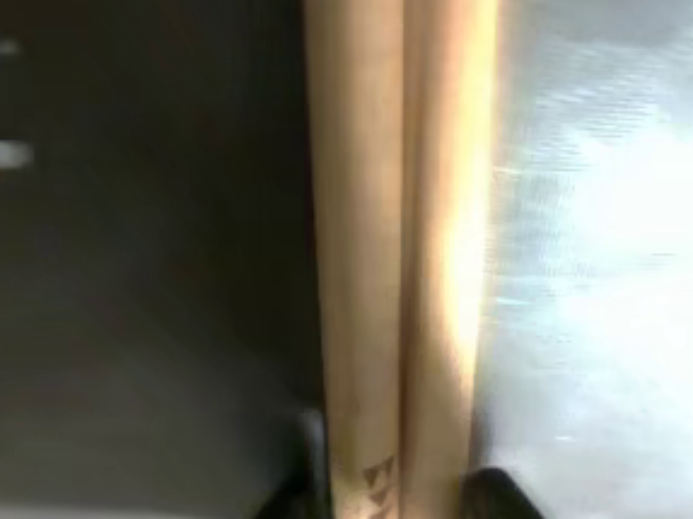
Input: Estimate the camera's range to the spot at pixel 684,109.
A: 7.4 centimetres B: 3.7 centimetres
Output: A: 7.4 centimetres
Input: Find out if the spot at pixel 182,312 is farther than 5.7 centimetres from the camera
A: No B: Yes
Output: B: Yes
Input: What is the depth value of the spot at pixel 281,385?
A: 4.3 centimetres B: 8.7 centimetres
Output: B: 8.7 centimetres
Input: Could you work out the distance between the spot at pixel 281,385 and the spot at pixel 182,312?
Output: 1.4 centimetres
